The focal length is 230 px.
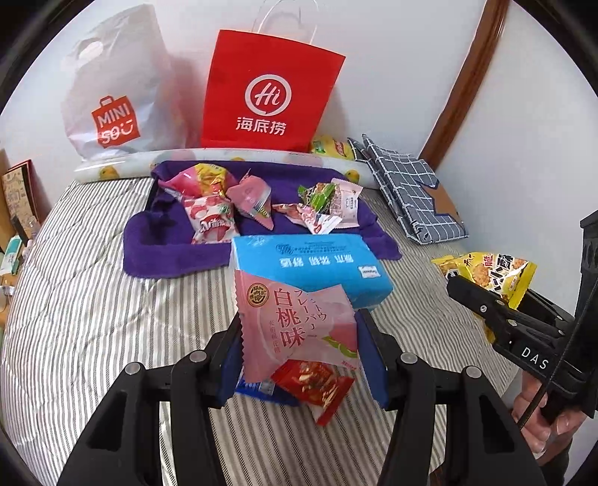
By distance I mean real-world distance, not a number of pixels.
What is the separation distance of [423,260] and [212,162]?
0.419 meters

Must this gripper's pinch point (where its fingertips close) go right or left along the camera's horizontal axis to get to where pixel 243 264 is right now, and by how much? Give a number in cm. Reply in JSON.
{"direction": "left", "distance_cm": 5.2}

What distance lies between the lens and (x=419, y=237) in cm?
39.8

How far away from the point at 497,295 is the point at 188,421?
0.187 meters

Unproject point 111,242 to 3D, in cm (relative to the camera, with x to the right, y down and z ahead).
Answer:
(-25.6, -1.5, 22.5)

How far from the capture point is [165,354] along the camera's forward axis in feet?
0.553

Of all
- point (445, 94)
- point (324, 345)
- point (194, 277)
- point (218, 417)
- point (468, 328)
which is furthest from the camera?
point (445, 94)

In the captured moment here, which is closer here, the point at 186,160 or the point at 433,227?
the point at 186,160

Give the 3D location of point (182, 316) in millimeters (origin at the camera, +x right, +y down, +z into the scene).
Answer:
(-121, 63, 201)

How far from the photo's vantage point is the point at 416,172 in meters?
0.566

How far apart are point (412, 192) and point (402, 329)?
366mm

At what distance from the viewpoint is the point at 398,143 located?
63.2 centimetres

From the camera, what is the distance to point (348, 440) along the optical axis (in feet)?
0.520

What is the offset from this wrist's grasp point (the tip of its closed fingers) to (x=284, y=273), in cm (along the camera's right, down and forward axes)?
(-1.7, -1.8, 6.9)

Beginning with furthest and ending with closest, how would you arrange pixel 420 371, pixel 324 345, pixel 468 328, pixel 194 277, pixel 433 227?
pixel 433 227 → pixel 468 328 → pixel 194 277 → pixel 324 345 → pixel 420 371

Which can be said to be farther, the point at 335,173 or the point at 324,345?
the point at 335,173

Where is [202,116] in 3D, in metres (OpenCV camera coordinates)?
(-0.229, -0.309, 0.411)

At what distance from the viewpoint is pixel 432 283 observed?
35.2cm

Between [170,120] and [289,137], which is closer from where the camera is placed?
[170,120]

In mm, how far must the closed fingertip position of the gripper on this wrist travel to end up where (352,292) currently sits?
93

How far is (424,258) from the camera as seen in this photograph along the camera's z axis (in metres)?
0.394

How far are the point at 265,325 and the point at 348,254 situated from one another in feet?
0.530

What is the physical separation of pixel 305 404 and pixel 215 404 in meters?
0.150

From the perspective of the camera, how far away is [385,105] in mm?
518

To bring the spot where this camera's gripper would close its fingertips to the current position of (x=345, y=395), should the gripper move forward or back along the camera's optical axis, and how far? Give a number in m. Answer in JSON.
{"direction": "forward", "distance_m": 0.054}

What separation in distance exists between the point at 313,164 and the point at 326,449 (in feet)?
1.486

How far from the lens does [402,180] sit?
514 millimetres
